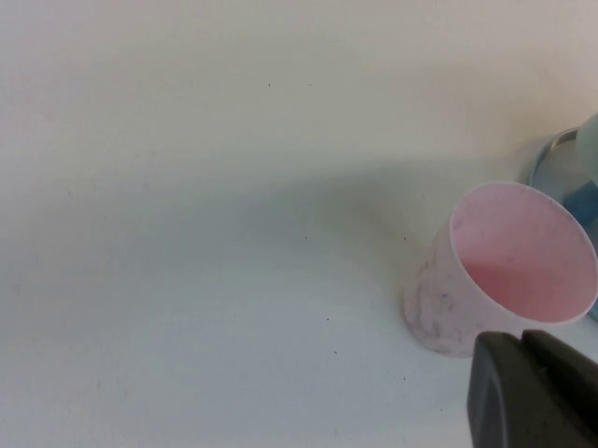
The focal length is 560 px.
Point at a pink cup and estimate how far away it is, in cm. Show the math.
Location: (509, 266)
Endpoints: (404, 293), (585, 235)
Size in the image = sqrt((585 - 404)^2 + (293 - 235)^2) = 190 px
Actual size ≈ 10.8 cm
Distance from the camera = focal length * actual size / size in the image = 560 * 10.8 / 190 = 31.8 cm
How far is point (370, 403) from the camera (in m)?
0.32
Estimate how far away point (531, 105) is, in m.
0.50
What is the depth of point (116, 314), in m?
0.32
